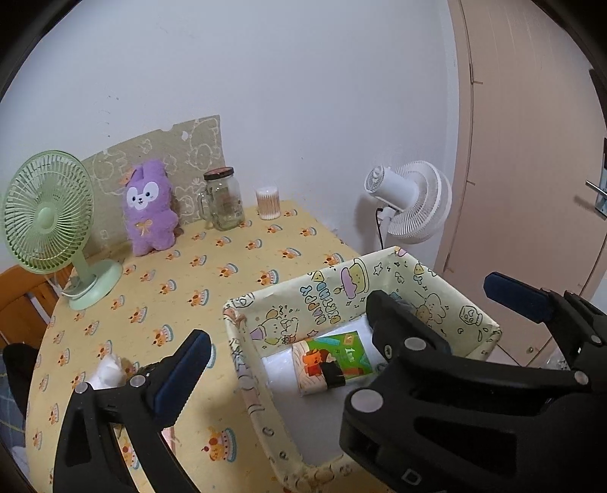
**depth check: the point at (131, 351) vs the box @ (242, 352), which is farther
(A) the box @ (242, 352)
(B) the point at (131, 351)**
(B)

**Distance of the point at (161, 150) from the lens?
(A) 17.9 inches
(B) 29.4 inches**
(A)

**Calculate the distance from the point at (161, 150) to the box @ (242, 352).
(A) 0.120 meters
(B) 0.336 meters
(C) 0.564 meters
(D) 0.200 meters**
(C)

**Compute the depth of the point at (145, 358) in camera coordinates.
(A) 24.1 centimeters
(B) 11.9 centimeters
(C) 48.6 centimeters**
(A)

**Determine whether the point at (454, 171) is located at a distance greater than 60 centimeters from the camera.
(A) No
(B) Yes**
(B)

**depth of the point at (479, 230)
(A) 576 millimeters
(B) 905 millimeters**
(B)

